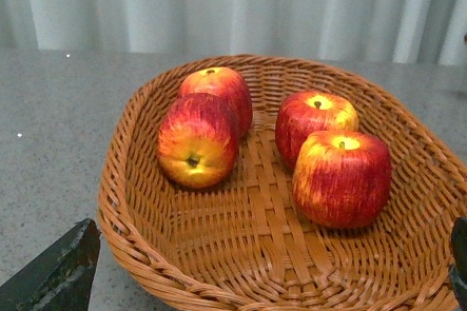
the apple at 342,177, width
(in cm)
roughly 6.4 cm

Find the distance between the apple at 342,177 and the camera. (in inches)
roughly 10.6 in

